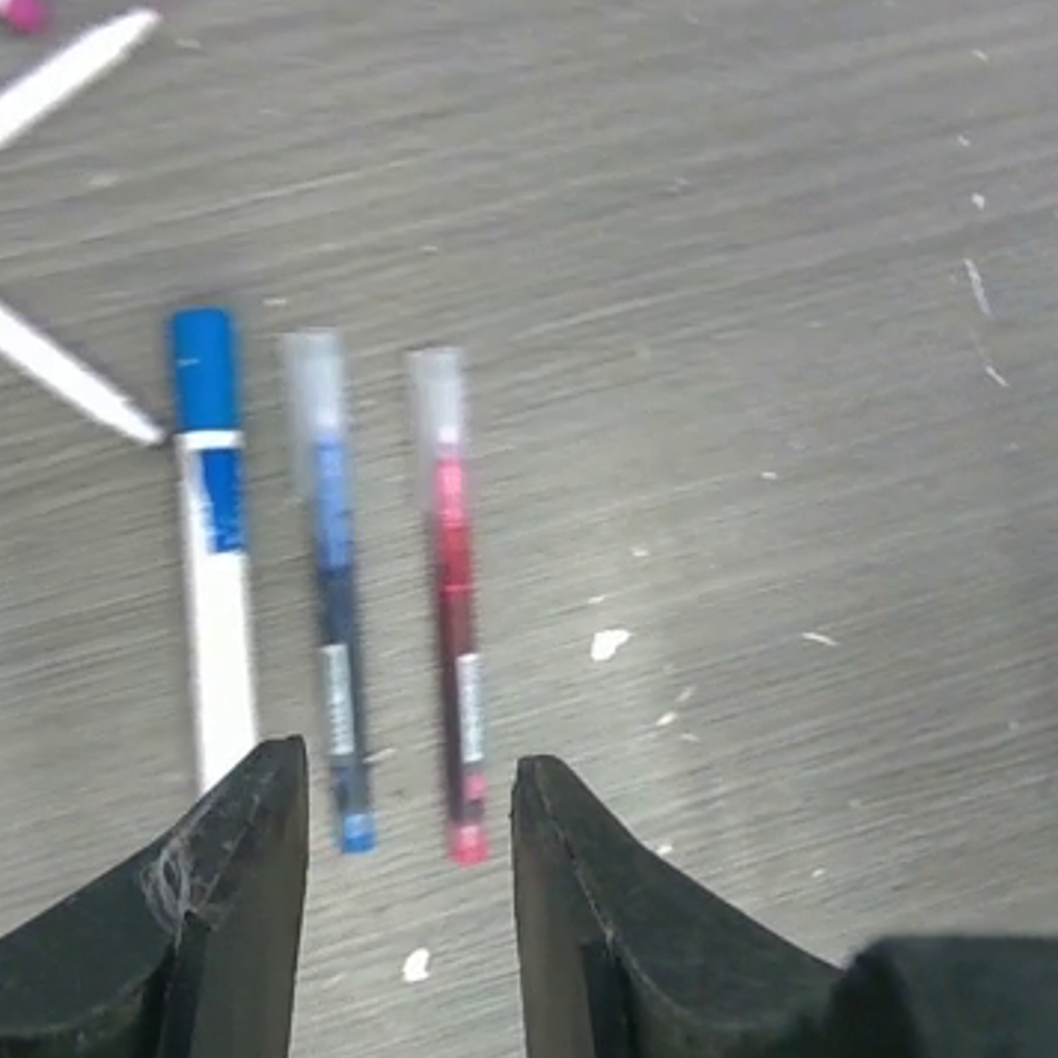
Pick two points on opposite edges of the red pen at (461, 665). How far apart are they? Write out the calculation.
Actual size ≈ 14.1 cm
Endpoints: (434, 348), (478, 860)
Size in pixels = √((478 − 434)² + (860 − 348)²) = 514 px
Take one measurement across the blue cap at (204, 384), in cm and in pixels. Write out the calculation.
Actual size ≈ 3.1 cm
Endpoints: (200, 307), (207, 429)
Size in pixels = √((207 − 200)² + (429 − 307)²) = 122 px
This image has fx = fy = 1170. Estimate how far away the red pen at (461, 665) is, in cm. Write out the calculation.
Depth = focal length × actual size / size in pixels = 1170 × 14.1 / 514 = 32.1 cm
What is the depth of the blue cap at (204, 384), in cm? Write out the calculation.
Depth = focal length × actual size / size in pixels = 1170 × 3.1 / 122 = 29.7 cm
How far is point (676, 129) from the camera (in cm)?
32.4
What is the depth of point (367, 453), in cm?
31.7
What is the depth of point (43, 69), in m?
0.291
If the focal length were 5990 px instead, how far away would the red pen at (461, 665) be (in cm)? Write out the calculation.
Depth = focal length × actual size / size in pixels = 5990 × 14.1 / 514 = 164.3 cm
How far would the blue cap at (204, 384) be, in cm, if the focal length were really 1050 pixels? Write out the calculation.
Depth = focal length × actual size / size in pixels = 1050 × 3.1 / 122 = 26.7 cm
